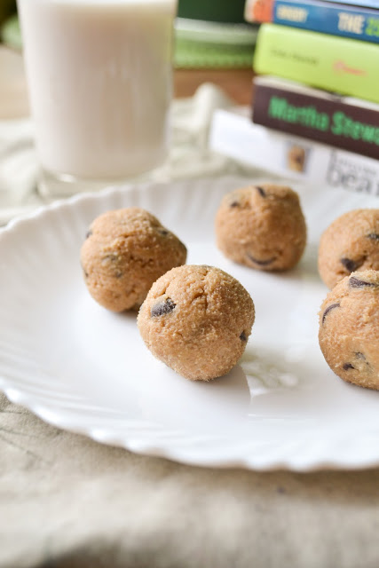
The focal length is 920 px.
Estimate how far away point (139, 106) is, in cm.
37.2
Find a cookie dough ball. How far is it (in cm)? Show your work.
Location: (197, 321)
Edge pixels: (161, 276), (232, 366)
Apparent size = √((232 − 161)² + (366 − 276)²) = 115 px
Actual size ≈ 3.4 cm
Distance from the camera = focal length × actual size / apparent size = 920 × 3.4 / 115 = 27.2 cm
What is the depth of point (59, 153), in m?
0.377
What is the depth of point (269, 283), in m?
0.323
